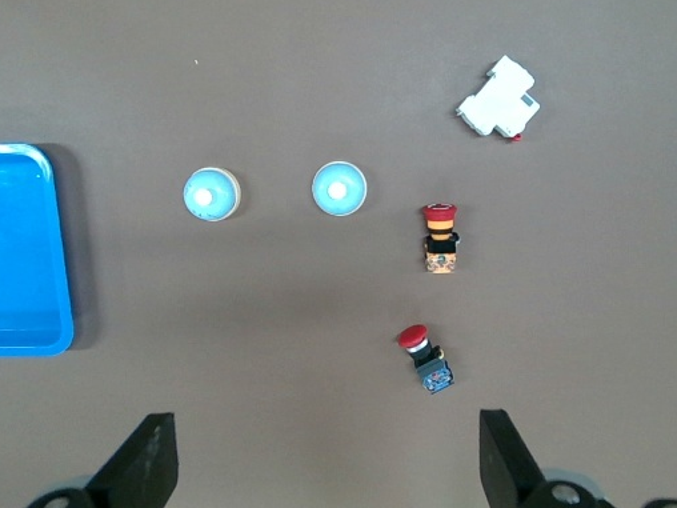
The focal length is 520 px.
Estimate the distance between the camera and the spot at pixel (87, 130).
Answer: 62.8 cm.
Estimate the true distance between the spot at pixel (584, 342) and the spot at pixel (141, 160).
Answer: 58.4 cm.
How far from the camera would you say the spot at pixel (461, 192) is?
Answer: 60.0 cm.
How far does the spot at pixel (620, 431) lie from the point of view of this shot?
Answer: 64.4 cm.
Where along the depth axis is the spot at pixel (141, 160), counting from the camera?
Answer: 63.0 cm.
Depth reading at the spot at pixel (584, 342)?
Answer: 62.4 cm.
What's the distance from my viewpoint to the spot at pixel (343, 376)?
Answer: 66.5 cm.
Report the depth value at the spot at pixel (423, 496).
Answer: 69.2 cm.
